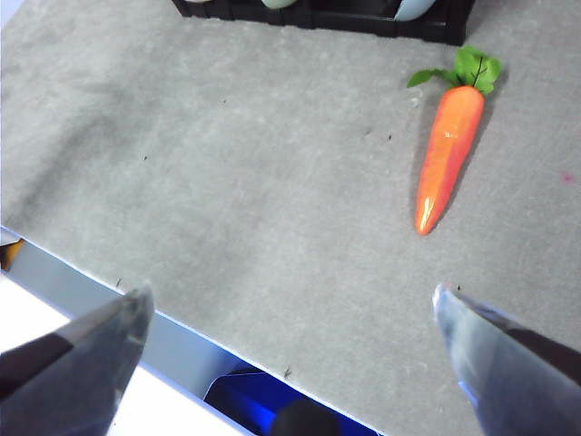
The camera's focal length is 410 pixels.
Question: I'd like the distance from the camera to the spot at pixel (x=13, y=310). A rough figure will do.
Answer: Roughly 19 inches

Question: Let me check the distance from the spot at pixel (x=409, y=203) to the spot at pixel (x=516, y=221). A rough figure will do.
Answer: Roughly 4 inches

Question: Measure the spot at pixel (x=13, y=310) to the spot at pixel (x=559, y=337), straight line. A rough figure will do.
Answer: Roughly 22 inches

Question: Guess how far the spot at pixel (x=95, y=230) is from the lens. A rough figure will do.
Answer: Roughly 19 inches

